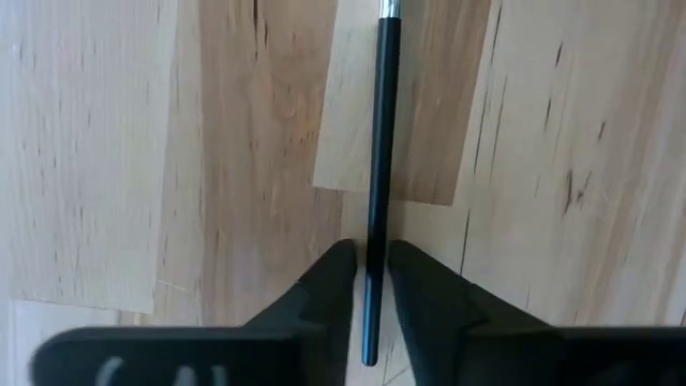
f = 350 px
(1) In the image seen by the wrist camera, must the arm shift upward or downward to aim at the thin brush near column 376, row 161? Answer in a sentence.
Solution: Per the wrist feed, pointing the jaws at the thin brush near column 376, row 161 needs a move up.
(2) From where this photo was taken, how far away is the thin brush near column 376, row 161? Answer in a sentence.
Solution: Measured from the camera, the thin brush near column 376, row 161 is 4.0 in away.
